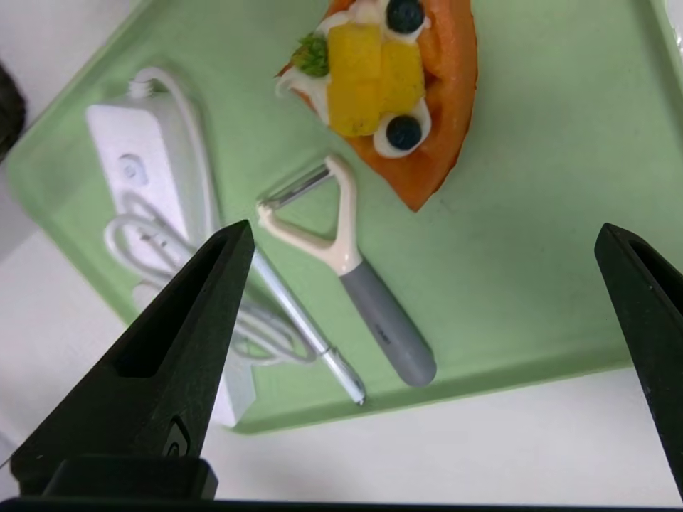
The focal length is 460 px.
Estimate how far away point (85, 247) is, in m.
0.342
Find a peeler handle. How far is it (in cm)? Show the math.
Pixel: (390, 324)
Opposite edges: (354, 269), (428, 383)
Size in the image = sqrt((428 - 354)^2 + (383 - 269)^2) = 136 px
Actual size: about 8.1 cm
Depth = focal length * actual size / size in the image = 460 * 8.1 / 136 = 27.4 cm
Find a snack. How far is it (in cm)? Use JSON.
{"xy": [380, 70], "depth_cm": 15.8}
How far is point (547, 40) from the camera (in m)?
0.182
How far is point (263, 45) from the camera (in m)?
0.220
